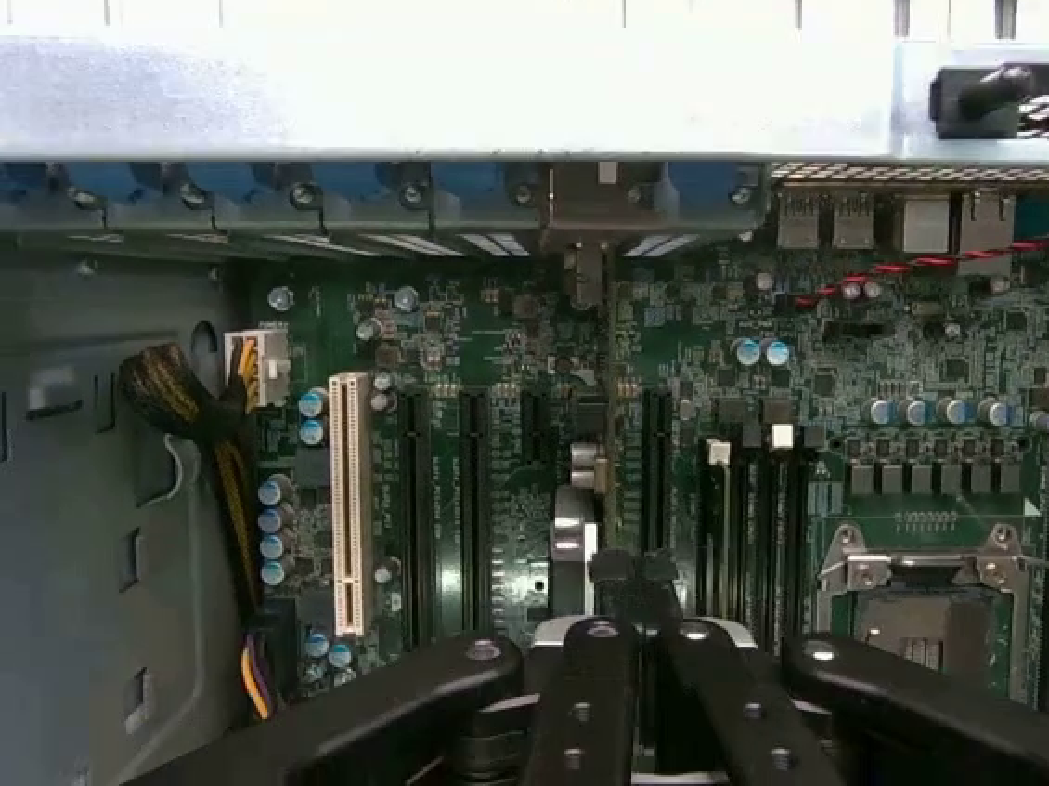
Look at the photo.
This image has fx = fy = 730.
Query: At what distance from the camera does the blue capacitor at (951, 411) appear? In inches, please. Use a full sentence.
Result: Along the camera's viewing axis, the blue capacitor at (951, 411) is 9.6 in out.
